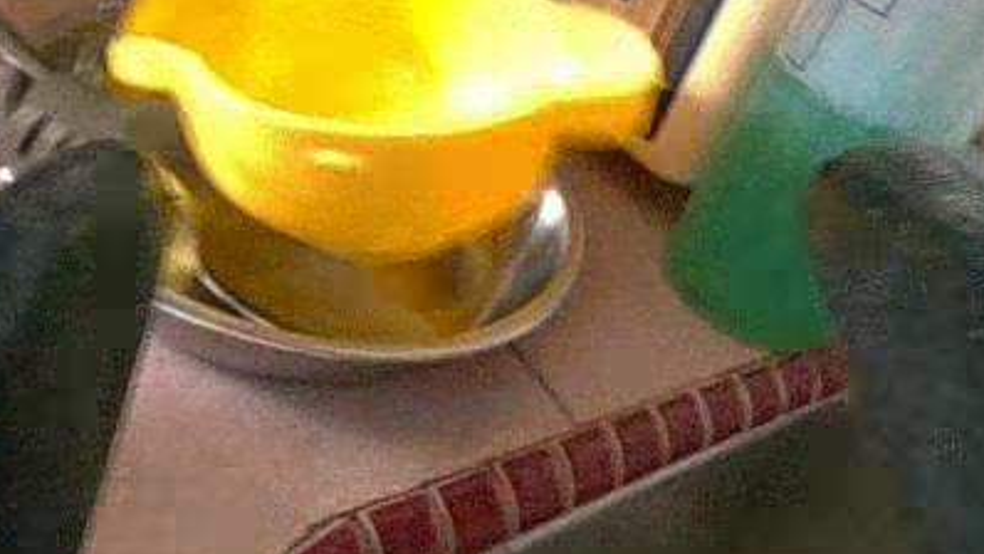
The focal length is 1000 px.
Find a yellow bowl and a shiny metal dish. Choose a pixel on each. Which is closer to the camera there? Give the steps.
Yellow bowl: pixel (377, 102), depth ≈ 28.3 cm
Shiny metal dish: pixel (241, 342), depth ≈ 21.7 cm
Depths: 21.7 < 28.3
Closer: shiny metal dish
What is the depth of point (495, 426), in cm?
25.0
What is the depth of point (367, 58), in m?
0.29
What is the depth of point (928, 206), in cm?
8.2
